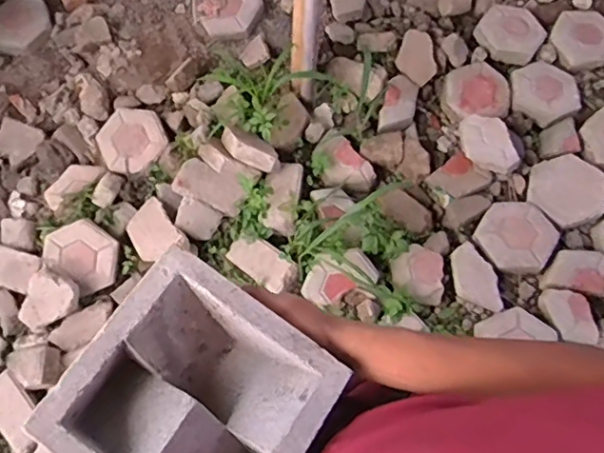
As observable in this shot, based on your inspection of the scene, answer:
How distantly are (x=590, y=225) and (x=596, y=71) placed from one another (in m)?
0.547

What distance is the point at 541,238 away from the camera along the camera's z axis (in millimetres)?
1672

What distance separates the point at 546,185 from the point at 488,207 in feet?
0.604

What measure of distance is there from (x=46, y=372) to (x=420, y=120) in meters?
1.325

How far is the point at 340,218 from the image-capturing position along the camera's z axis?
1558 millimetres

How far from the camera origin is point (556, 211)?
5.586 ft

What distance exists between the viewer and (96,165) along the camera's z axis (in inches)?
66.61

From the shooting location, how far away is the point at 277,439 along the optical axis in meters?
0.481

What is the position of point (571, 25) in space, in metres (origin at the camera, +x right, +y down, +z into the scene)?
(0.895, -0.671, 1.958)

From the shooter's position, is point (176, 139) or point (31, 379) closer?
point (31, 379)

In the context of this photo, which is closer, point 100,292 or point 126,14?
point 100,292

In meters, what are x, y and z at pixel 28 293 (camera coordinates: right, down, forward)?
(-0.742, 0.182, 1.485)

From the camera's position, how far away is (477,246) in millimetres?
1663

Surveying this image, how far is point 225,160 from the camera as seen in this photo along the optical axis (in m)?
1.603

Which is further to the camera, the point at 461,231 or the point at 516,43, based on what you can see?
the point at 516,43

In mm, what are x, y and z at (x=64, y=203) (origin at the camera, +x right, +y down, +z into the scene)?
(-693, -68, 1606)

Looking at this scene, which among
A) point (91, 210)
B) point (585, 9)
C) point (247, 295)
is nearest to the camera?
point (247, 295)

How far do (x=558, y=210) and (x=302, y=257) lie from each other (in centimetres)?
76.9

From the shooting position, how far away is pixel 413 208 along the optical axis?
166.7 cm

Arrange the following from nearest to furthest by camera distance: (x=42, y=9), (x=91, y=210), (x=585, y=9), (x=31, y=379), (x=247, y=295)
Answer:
(x=247, y=295)
(x=31, y=379)
(x=91, y=210)
(x=42, y=9)
(x=585, y=9)

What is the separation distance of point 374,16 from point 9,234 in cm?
132.9

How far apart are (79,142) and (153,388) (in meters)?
1.378

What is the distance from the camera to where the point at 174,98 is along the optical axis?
175.5 cm
